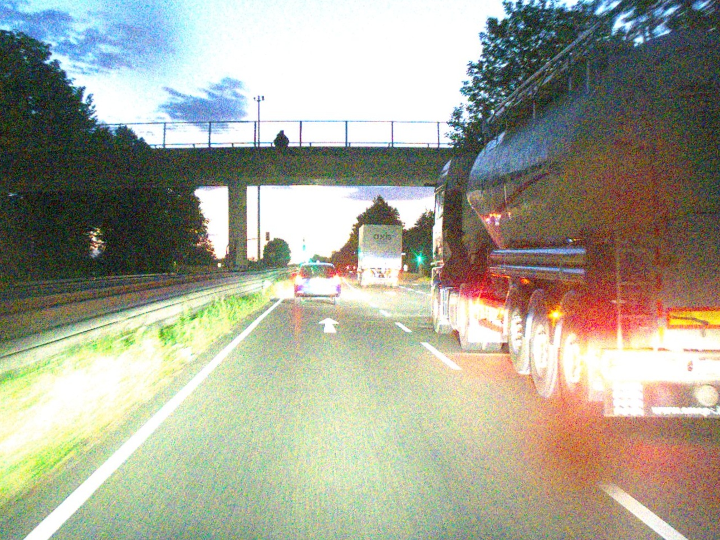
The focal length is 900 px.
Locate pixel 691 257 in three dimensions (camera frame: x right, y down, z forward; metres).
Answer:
(2.90, -0.10, 7.92)

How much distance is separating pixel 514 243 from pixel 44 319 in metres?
7.36

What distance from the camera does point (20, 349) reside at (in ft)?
24.7

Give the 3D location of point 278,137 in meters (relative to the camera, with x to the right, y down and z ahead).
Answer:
(-3.31, -5.08, 36.07)

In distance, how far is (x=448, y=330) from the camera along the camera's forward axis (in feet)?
61.2

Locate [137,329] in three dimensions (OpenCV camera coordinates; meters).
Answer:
(-2.77, 0.71, 11.13)

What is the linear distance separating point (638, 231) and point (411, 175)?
1091 inches

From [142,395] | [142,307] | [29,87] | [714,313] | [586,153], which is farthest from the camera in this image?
[29,87]

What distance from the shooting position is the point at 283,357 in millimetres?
14013

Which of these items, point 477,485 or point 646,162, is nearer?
point 477,485

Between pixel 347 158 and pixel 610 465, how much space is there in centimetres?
2951

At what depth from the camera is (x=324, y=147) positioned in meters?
35.3

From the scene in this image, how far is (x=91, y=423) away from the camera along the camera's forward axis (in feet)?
24.6

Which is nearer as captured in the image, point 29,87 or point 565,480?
point 565,480

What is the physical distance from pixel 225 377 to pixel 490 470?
553cm

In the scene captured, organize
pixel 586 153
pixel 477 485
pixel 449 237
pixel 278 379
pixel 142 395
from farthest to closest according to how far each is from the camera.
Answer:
pixel 449 237 → pixel 278 379 → pixel 142 395 → pixel 586 153 → pixel 477 485

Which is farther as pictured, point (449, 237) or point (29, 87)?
point (29, 87)

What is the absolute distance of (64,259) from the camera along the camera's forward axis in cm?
6413

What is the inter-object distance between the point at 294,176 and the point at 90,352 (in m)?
29.2

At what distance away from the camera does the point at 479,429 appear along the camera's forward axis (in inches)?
321

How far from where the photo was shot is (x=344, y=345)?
15.8m

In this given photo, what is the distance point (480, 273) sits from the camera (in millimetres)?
18129

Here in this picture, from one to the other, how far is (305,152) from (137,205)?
46.3m
